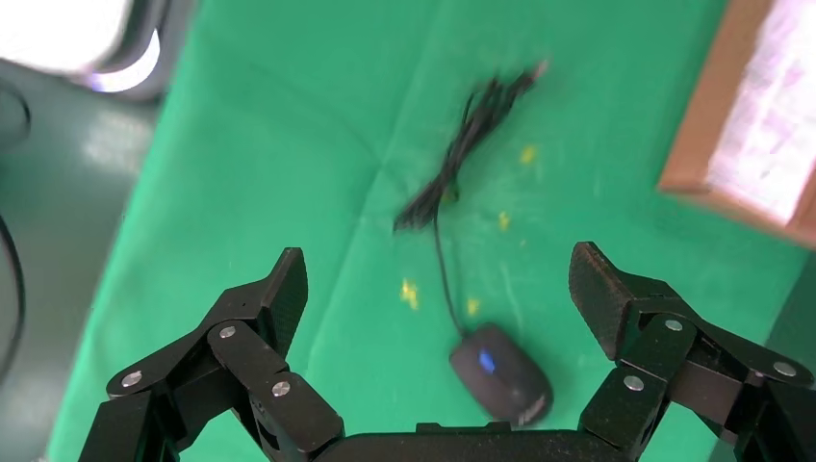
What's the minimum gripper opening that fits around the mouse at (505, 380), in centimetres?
It measures about 5.4 cm.

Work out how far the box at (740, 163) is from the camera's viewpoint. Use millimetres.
Somewhere near 375 mm.

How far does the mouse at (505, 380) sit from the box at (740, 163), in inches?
About 11.4 in, straight-line.

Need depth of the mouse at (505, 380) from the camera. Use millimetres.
About 324 mm from the camera.

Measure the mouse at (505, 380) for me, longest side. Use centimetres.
I'd guess 8.5 cm.

